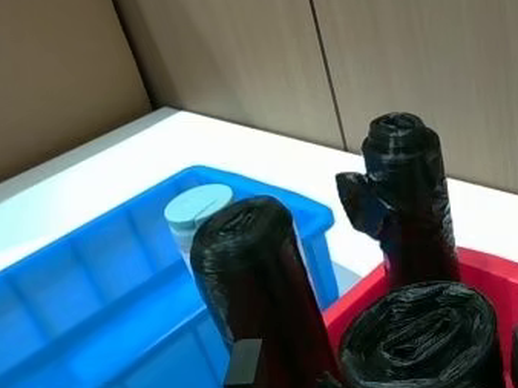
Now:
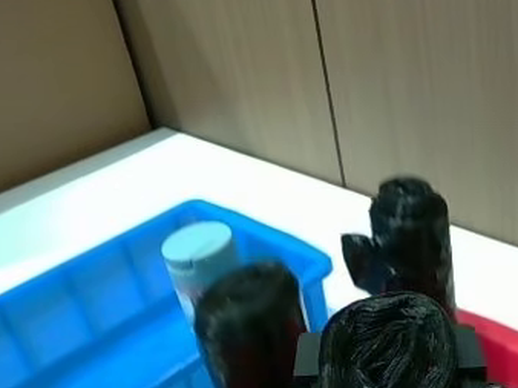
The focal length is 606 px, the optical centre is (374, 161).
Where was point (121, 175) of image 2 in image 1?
[125, 154]
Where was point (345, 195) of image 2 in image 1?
[347, 157]
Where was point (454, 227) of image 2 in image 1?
[455, 180]
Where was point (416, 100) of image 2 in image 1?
[410, 54]
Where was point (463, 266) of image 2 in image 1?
[464, 210]
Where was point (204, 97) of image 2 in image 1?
[202, 71]
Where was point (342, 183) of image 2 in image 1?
[344, 146]
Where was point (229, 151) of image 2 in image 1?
[230, 124]
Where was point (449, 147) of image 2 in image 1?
[447, 100]
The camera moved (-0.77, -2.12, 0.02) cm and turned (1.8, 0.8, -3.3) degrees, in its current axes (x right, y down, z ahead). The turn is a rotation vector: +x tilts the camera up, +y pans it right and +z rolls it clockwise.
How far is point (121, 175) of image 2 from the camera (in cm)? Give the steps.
Same point in image 1: (125, 154)
Lens distortion: small
Without the rotation = (125, 154) rotated by (-1.8, -0.8, 3.3) degrees = (115, 158)
Disparity in y = 158 - 175 = -17 px
Pixels from centre = 158 - 161 = -3 px
Depth = (focal length * move down - pixels from centre * move ahead) / disparity = (606 * (-2.12) - (-3) * 0.02) / (-17) = (-1284.72 - (-0.06)) / (-17) = -1284.66 / (-17) = 75.6 cm
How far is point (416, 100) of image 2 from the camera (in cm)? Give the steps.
Same point in image 1: (410, 54)
Lens distortion: small
Without the rotation = (410, 54) rotated by (-1.8, -0.8, 3.3) degrees = (407, 76)
Disparity in y = 76 - 100 = -24 px
Pixels from centre = 76 - 161 = -85 px
Depth = (focal length * move down - pixels from centre * move ahead) / disparity = (606 * (-2.12) - (-85) * 0.02) / (-24) = (-1284.72 - (-1.7)) / (-24) = -1283.02 / (-24) = 53.5 cm
